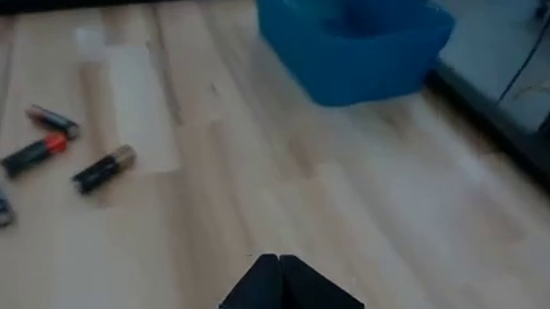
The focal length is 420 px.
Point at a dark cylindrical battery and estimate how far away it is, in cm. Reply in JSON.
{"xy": [118, 160], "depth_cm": 29.9}
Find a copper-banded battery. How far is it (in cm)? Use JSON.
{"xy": [55, 122], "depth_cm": 33.2}
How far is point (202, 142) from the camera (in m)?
0.33
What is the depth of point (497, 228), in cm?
28.0
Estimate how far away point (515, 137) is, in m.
0.32
